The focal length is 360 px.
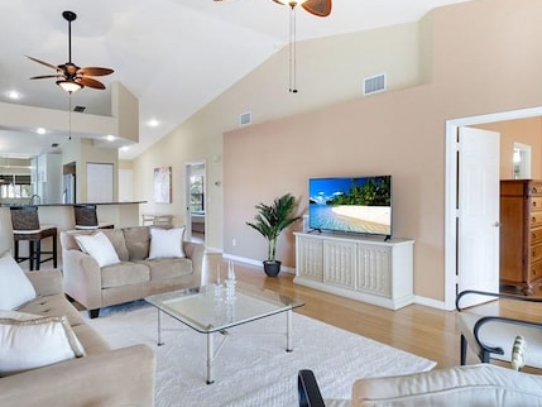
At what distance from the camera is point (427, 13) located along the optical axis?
418 centimetres

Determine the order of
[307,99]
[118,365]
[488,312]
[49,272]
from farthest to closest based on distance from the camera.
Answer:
1. [307,99]
2. [488,312]
3. [49,272]
4. [118,365]

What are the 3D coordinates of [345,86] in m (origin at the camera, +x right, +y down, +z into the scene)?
(1.01, -1.63, 5.07)

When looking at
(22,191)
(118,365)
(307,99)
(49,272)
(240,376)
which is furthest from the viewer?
(22,191)

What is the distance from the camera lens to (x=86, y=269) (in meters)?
3.47

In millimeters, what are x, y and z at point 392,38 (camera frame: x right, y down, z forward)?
(1480, -2046, 4566)

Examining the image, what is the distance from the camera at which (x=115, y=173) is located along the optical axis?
28.0ft

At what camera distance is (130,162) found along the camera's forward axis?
1155 centimetres

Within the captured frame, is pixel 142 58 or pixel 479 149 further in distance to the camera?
pixel 142 58

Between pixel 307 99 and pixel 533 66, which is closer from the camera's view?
pixel 533 66

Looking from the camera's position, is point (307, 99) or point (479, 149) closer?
point (479, 149)

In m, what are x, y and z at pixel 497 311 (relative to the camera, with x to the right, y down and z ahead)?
(2.44, 1.18, 4.13)

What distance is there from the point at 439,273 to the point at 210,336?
2.87 metres

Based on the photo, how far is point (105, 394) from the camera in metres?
1.37

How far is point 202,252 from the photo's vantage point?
14.0 feet

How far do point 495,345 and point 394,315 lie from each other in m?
1.76

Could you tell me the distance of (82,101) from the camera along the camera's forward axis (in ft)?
24.1

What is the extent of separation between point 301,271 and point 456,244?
6.36ft

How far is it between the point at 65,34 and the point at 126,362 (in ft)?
17.5

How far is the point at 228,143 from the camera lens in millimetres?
6973

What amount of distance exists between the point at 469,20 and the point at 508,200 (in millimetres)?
2381

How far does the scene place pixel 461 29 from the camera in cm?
391

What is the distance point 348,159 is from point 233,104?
2994 millimetres
